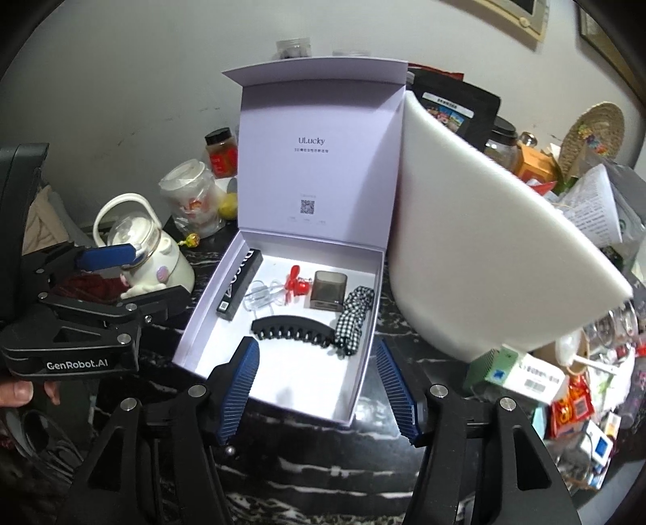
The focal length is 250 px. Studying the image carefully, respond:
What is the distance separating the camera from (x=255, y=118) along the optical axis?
28.9 cm

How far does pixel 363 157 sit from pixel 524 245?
21.3 cm

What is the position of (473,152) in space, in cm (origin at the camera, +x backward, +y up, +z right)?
(-13.5, 8.7, 11.0)

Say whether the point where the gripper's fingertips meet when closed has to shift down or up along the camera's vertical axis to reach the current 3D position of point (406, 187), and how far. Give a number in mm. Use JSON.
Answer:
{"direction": "up", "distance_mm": 136}

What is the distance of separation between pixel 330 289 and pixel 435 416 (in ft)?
0.852

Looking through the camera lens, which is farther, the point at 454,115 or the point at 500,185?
the point at 454,115

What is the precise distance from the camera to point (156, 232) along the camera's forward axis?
284mm

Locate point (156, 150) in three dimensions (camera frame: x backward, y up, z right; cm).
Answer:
(-49.5, 33.3, -43.2)

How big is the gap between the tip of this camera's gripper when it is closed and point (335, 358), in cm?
18.9

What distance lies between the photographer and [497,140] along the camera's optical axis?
11.93 inches

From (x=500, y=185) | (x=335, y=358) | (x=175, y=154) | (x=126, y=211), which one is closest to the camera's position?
(x=500, y=185)

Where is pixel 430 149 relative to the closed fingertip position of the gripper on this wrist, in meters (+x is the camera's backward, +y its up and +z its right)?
(-0.052, 0.146, 0.096)

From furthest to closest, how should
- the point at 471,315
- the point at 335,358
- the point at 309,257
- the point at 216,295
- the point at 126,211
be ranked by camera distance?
the point at 126,211 → the point at 309,257 → the point at 216,295 → the point at 335,358 → the point at 471,315

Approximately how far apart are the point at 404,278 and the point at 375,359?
0.111 meters

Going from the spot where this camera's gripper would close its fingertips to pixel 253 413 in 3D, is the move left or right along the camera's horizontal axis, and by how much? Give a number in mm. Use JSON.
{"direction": "left", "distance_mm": 83}

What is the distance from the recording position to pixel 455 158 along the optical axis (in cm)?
15.3

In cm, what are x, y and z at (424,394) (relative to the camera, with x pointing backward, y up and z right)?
(-7.4, -4.1, 3.7)

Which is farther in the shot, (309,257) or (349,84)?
(309,257)

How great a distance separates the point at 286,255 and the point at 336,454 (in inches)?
11.65

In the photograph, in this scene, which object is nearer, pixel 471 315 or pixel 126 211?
pixel 471 315

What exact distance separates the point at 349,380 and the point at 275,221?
238 millimetres

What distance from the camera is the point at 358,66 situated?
0.667ft

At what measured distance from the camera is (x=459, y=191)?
0.167 meters

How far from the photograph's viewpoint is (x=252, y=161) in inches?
12.49

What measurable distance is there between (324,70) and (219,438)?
0.338m

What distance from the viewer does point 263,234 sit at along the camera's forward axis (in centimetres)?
36.6

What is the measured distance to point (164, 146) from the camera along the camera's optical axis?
487 millimetres
